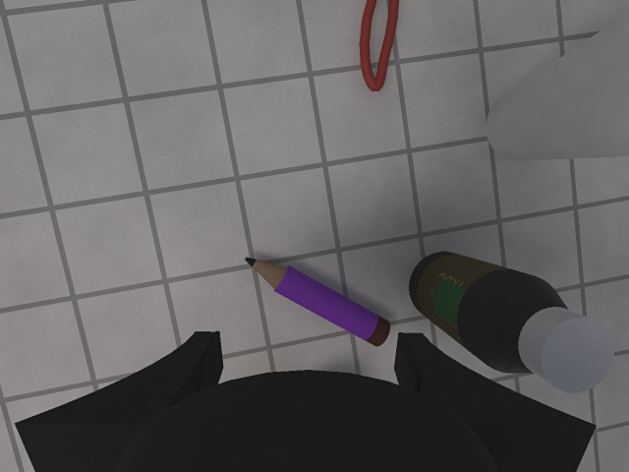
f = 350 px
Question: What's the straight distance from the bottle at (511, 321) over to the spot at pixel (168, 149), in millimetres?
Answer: Around 210 millimetres.

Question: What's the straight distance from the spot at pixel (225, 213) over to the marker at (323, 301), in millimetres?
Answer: Around 85 millimetres.

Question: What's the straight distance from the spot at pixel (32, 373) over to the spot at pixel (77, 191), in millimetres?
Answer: Around 121 millimetres.

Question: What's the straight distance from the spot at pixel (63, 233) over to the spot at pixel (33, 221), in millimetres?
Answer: Around 18 millimetres.

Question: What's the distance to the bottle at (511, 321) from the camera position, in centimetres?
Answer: Estimated at 14.9 centimetres.

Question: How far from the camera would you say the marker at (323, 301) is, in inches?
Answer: Depth: 8.6 inches.

